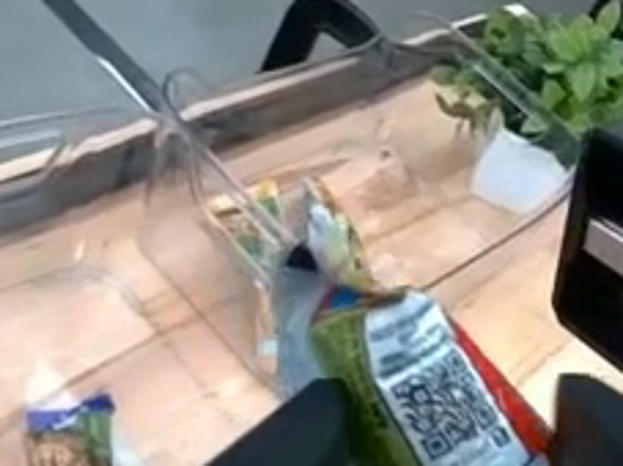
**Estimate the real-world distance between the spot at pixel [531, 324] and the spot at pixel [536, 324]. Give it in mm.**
Roughly 5 millimetres.

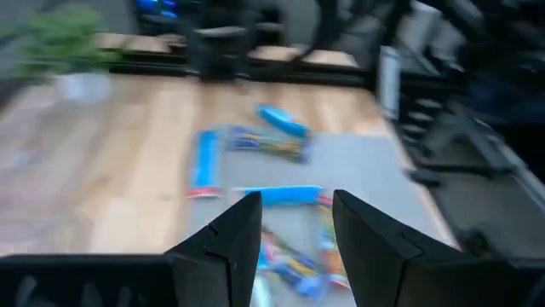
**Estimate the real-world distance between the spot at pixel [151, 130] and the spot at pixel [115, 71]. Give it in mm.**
Roughly 225 millimetres.

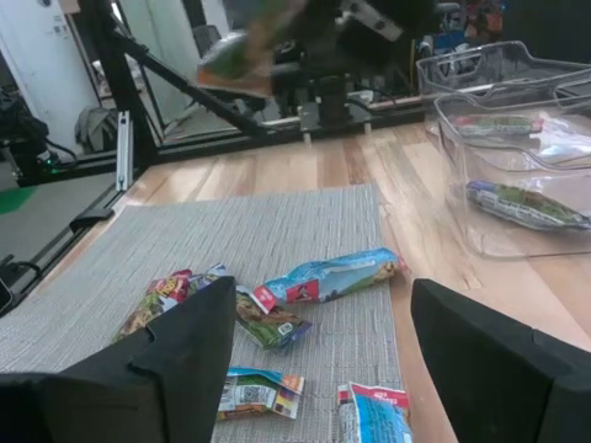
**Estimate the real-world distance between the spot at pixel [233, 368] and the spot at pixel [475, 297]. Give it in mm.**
Roughly 192 millimetres.

